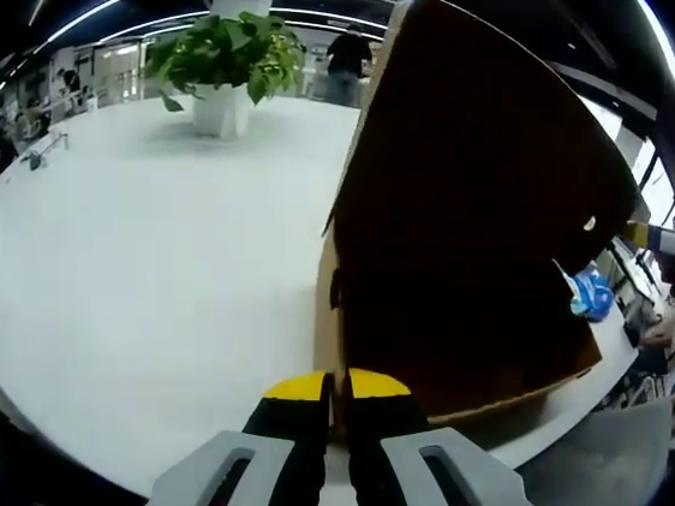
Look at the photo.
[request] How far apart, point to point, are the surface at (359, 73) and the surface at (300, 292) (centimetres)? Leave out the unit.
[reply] 291.2
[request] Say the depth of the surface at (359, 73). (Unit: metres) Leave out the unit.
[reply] 2.309
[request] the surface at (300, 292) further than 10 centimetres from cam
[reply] Yes
